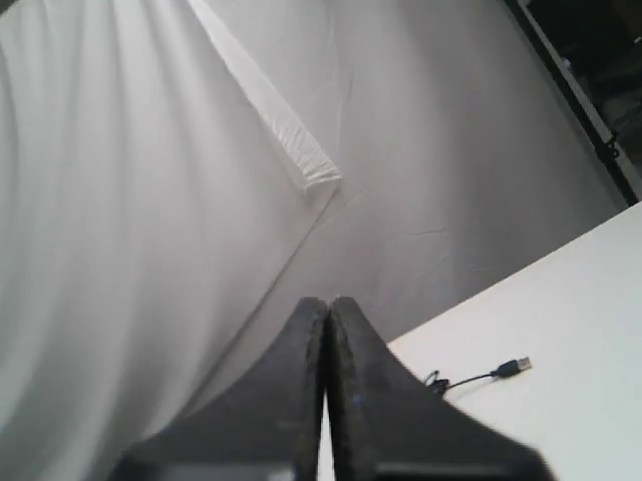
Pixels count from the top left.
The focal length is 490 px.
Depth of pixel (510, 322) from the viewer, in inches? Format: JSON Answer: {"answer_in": 23.7}
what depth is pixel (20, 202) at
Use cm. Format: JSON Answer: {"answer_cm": 114.2}
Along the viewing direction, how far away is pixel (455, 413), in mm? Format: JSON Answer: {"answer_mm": 67}
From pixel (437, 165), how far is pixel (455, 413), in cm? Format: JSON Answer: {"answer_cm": 111.4}
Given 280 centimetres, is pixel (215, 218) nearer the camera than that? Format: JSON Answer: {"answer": true}
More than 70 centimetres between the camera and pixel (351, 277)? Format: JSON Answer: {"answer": true}
